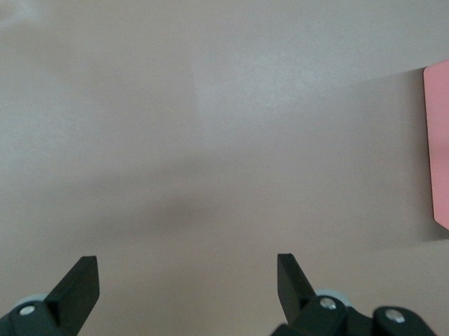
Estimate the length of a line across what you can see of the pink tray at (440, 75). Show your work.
Real span: about 29.4 cm
Edges: (441, 62), (441, 224)
Apparent span = 224 - 62 = 162 px
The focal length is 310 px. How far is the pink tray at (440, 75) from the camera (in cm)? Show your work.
Distance from the camera = focal length * real span / apparent span = 310 * 29.4 / 162 = 56.3 cm
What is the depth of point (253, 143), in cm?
59.9
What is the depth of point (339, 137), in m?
0.58
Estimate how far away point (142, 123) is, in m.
0.61
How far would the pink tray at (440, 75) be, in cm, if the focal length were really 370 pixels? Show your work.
Distance from the camera = focal length * real span / apparent span = 370 * 29.4 / 162 = 67.1 cm
